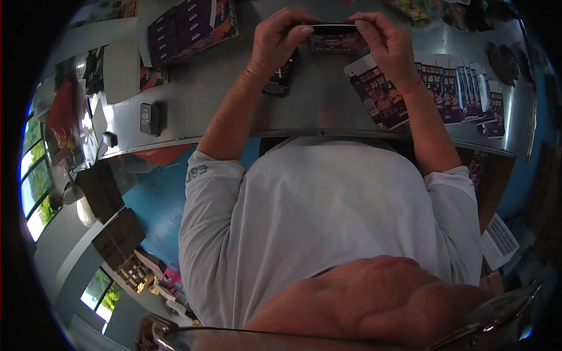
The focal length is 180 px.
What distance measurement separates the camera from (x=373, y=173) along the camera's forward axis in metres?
0.216

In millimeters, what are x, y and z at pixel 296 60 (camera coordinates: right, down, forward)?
(-3, -222, 285)

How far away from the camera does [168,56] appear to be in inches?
8.33

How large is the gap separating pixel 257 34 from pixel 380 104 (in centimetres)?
24.8

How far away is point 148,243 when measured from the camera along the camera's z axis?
7.205 feet

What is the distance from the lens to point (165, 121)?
1.316ft

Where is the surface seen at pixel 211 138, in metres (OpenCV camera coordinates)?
(-0.138, -0.065, 0.260)

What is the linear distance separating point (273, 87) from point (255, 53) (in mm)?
105

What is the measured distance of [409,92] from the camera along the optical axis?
202 mm

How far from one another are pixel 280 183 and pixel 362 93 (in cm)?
23.5

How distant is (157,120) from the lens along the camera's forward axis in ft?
1.207

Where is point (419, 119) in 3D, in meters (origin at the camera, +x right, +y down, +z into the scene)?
(0.186, -0.092, 0.219)

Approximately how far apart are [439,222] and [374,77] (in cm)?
26.8

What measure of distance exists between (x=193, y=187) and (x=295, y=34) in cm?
25.4

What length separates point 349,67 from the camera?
28.0 centimetres

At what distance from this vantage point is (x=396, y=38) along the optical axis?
142 millimetres

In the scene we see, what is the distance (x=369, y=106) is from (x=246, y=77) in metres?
0.227

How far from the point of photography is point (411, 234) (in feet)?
0.543
